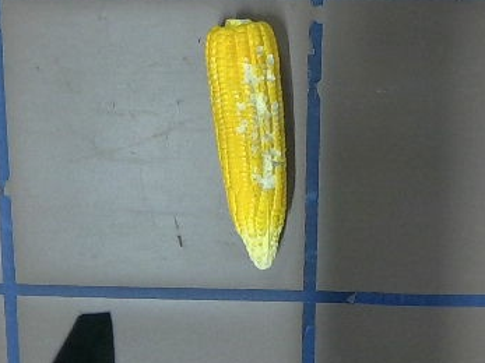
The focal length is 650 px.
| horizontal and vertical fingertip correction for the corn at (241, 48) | 0.9 inches left, 2.3 inches up |
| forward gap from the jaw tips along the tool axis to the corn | 11.7 inches |
